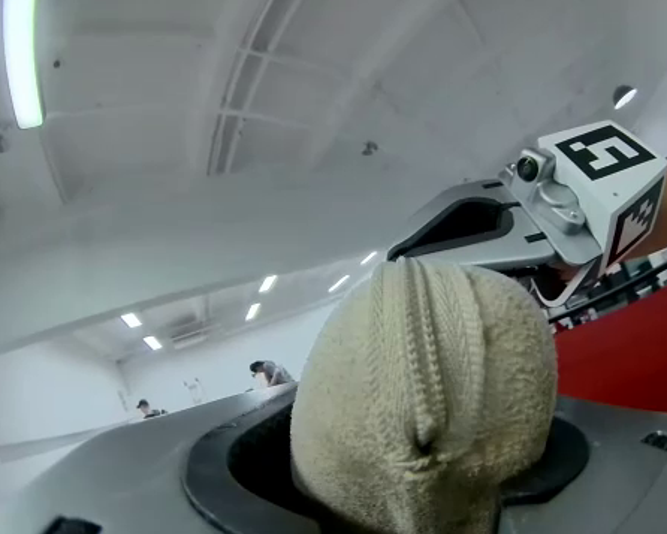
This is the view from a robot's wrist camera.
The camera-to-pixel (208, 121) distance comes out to 1.89 m.
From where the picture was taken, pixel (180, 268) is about 2.01 m away.
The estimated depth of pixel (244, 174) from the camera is 2.75 m.
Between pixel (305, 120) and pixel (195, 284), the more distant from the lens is pixel (305, 120).
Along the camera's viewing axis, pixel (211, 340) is 6.70 m out.
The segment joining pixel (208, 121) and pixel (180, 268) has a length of 1.36 m.
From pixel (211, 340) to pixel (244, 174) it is 5.82 m.
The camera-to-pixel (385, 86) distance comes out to 2.39 m.
